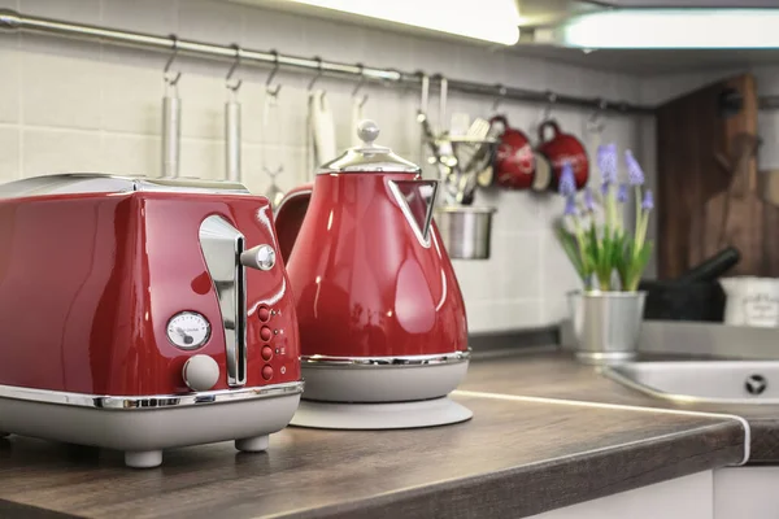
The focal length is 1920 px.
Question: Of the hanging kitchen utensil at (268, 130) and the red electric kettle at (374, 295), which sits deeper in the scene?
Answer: the hanging kitchen utensil

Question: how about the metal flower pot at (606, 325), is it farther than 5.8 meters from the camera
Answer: nope

